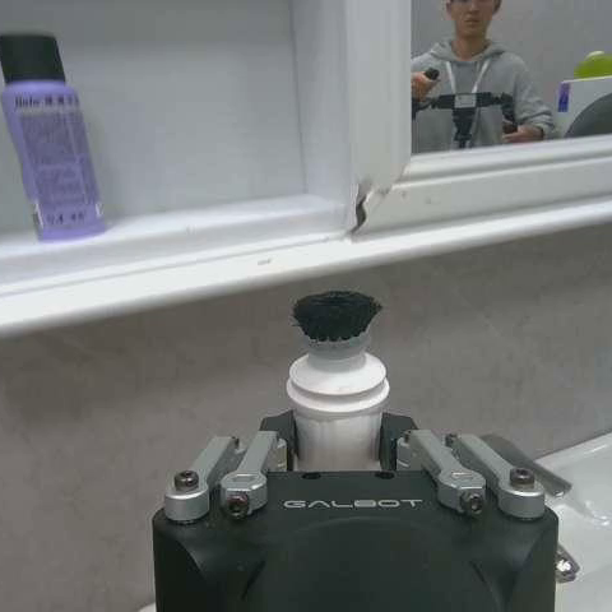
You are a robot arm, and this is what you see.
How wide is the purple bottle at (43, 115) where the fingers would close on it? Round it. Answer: 4 cm
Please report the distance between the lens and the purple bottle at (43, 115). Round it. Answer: 30 cm
